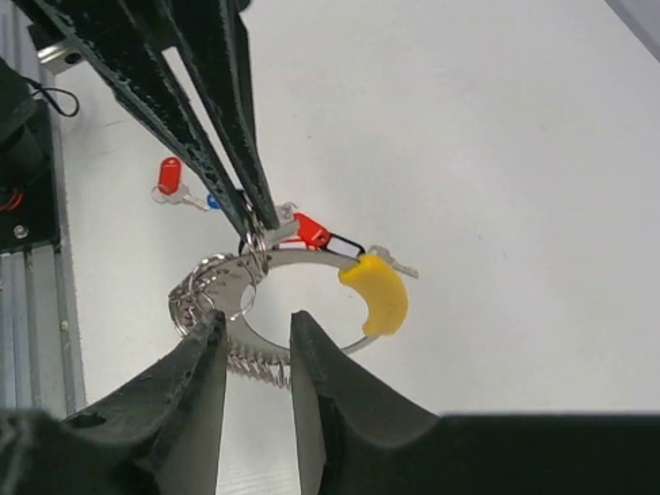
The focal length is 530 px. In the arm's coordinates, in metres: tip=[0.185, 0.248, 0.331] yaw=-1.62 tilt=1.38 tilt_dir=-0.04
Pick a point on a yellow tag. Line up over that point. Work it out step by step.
Yellow tag: pixel (372, 275)
Spot straight below the gripper: (278, 465)
Gap right in the picture: about 0.040 m
Gap up in the picture: about 0.032 m
Picture right, in the arm's axes = (cos(yaw), sin(yaw)) = (cos(-1.62), sin(-1.62)) = (-0.049, -0.999)
Picture up, in the arm's axes = (-sin(yaw), cos(yaw)) = (0.999, -0.049)
Move = gap right * picture right + gap up * picture up = 0.040 * (-0.049, -0.999) + 0.032 * (0.999, -0.049) = (0.030, -0.042) m
Target = tip + move = (0.185, 0.248) + (0.030, -0.042) = (0.215, 0.206) m
Distance to move = sqrt(0.030^2 + (-0.042)^2) = 0.052 m
Lined up to begin with (within 0.02 m)? 0.052 >= 0.02, so no
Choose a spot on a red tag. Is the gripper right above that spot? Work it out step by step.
Red tag: pixel (170, 170)
Spot straight below the gripper: (278, 465)
Gap right in the picture: about -0.112 m
Gap up in the picture: about 0.296 m
Picture right, in the arm's axes = (cos(yaw), sin(yaw)) = (cos(-1.62), sin(-1.62)) = (-0.049, -0.999)
Picture up, in the arm's axes = (-sin(yaw), cos(yaw)) = (0.999, -0.049)
Move = gap right * picture right + gap up * picture up = -0.112 * (-0.049, -0.999) + 0.296 * (0.999, -0.049) = (0.301, 0.097) m
Target = tip + move = (0.185, 0.248) + (0.301, 0.097) = (0.486, 0.345) m
Distance to move = sqrt(0.301^2 + 0.097^2) = 0.316 m
Lined up (within 0.02 m)? 0.316 >= 0.02, so no
